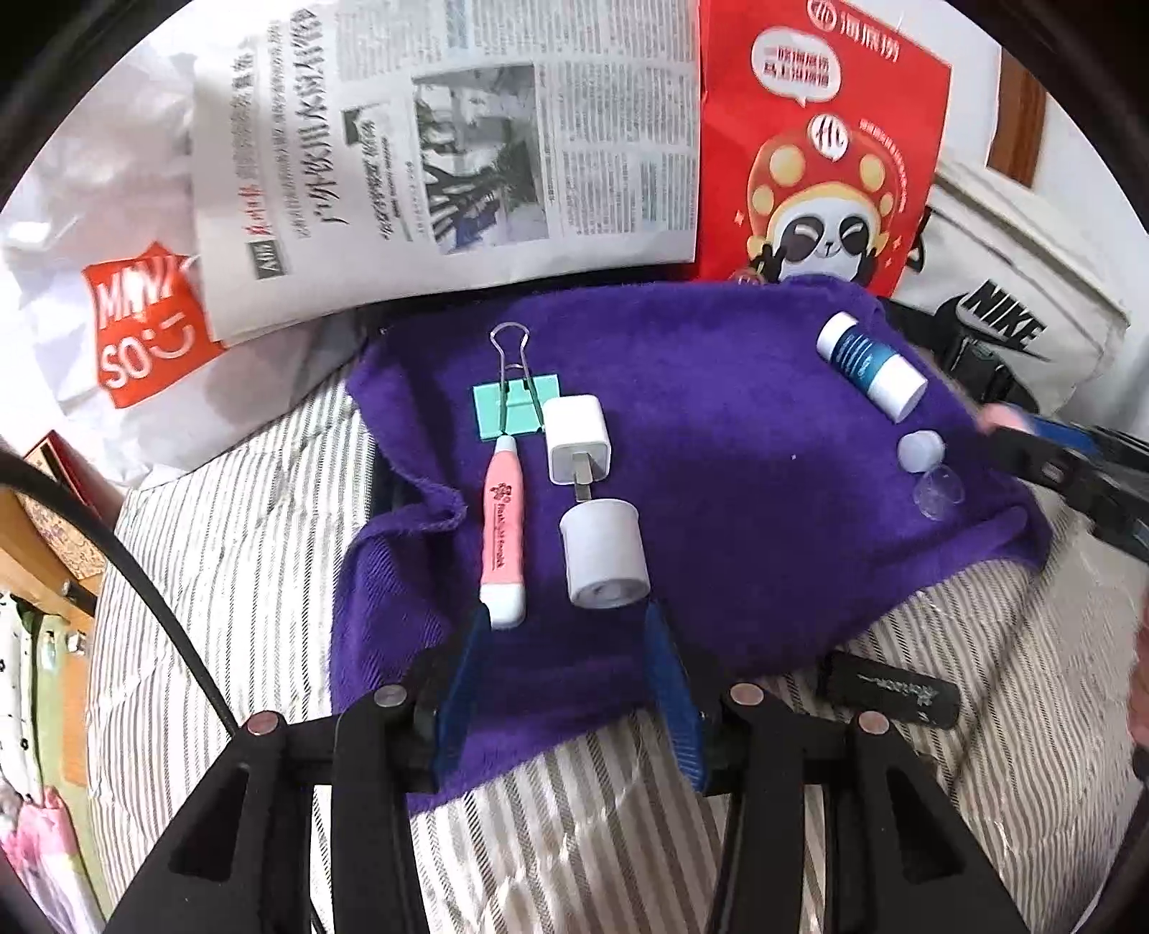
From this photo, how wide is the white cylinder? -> 2.7 centimeters
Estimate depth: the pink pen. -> 17.1 centimeters
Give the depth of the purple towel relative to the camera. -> 18.8 centimeters
